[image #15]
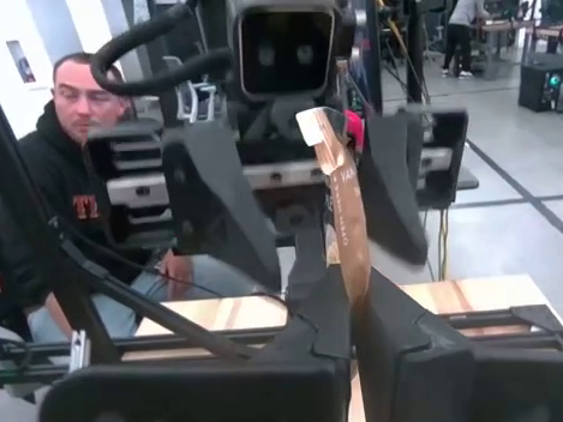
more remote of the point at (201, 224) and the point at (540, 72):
the point at (540, 72)
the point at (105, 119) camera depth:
109 cm
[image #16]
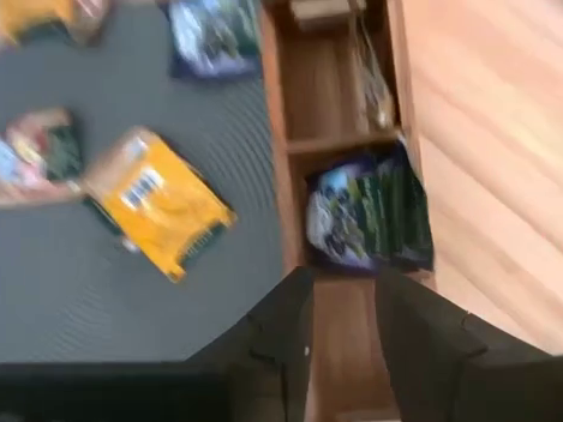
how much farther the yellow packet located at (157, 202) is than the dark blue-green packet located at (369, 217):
8 cm
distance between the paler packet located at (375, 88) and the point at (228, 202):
12 cm
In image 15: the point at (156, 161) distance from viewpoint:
18 cm
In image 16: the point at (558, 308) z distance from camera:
22 cm
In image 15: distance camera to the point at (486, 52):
499 cm
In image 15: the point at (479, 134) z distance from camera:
390 cm
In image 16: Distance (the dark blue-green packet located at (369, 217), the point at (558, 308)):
14 cm
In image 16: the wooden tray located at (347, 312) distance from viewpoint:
23 cm
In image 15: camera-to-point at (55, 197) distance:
111 cm
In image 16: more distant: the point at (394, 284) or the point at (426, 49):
the point at (426, 49)
